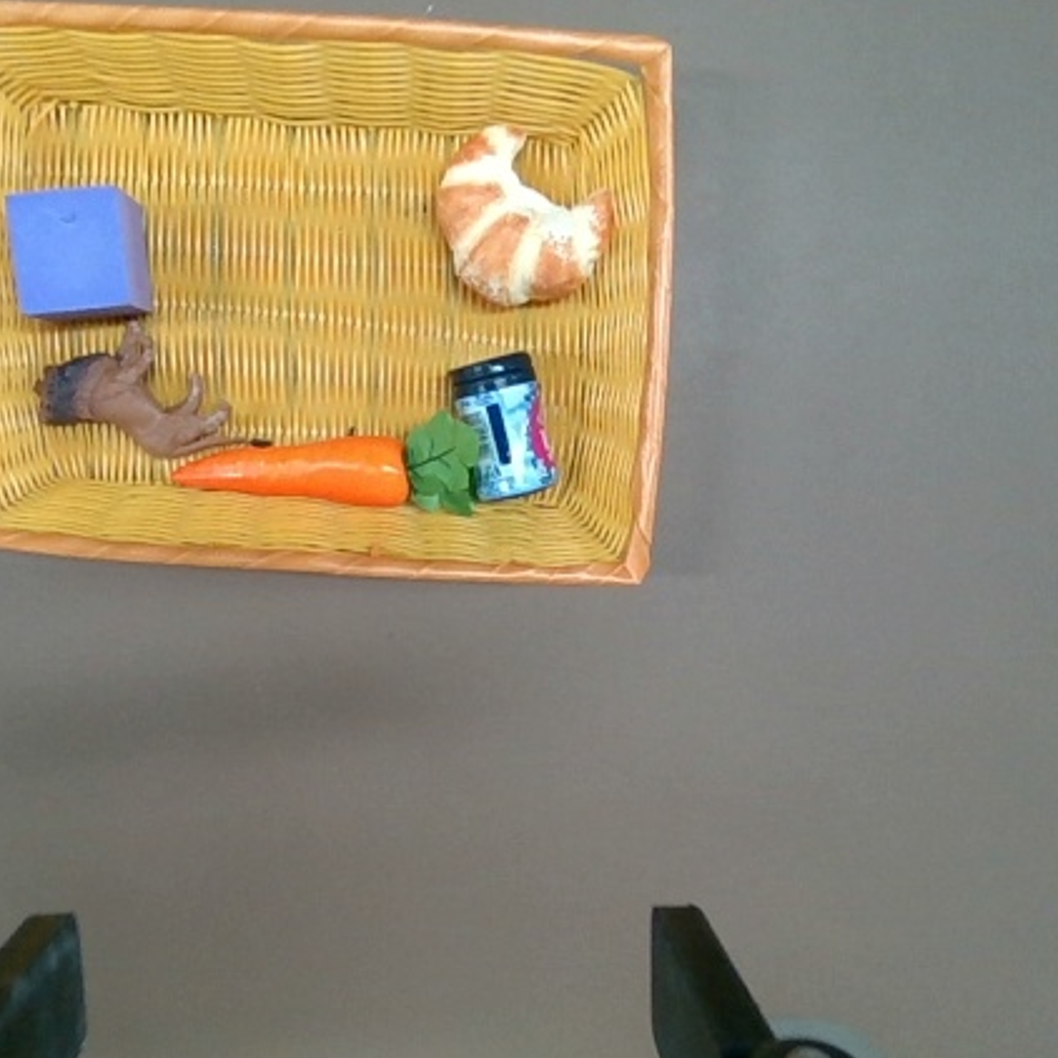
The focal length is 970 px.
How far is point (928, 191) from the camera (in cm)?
56.4
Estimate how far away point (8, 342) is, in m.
0.556
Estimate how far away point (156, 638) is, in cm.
61.1
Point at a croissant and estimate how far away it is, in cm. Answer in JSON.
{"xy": [520, 246], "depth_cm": 52.3}
